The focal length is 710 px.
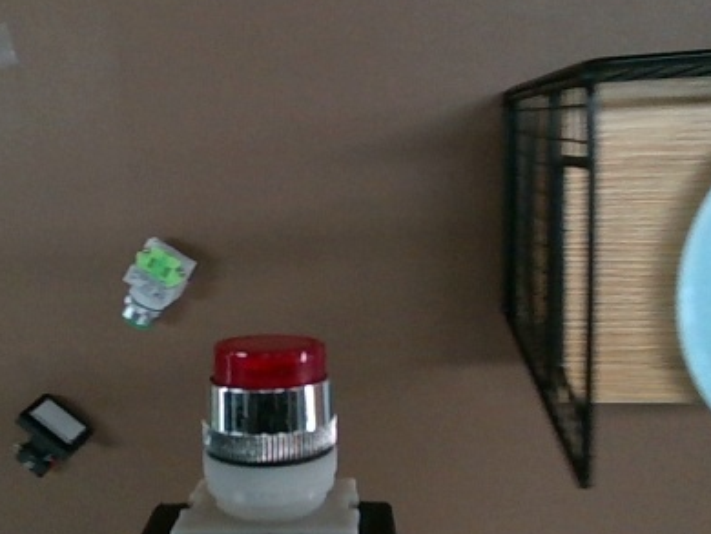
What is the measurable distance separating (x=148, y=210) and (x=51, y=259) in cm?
9.0

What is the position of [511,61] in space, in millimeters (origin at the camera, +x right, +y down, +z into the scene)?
(102, -136, 475)

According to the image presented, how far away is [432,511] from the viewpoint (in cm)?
54.8

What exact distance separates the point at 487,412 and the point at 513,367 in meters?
0.040

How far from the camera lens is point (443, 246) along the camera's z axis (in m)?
0.504

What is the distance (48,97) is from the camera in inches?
19.99

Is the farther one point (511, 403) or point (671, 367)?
point (511, 403)

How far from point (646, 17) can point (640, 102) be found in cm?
18.4

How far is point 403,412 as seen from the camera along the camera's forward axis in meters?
0.533

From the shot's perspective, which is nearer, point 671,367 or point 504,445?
point 671,367

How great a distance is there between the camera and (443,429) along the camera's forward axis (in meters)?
0.533

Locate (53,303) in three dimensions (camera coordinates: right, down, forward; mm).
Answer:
(-237, 29, 541)

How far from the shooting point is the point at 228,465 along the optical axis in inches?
5.60

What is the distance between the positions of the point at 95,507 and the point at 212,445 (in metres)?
0.499

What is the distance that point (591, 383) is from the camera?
29.9 cm

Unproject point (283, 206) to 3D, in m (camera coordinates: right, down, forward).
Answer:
(-0.053, -0.043, 0.509)

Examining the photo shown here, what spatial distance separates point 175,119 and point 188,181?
4.5 centimetres

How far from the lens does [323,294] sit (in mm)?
520

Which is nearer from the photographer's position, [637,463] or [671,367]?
[671,367]

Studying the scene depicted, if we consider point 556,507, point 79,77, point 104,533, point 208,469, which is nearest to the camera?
point 208,469

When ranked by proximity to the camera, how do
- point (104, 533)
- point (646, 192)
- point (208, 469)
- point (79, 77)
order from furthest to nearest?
point (104, 533) > point (79, 77) > point (646, 192) > point (208, 469)

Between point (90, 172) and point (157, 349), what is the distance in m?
0.144

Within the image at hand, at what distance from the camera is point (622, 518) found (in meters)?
0.535
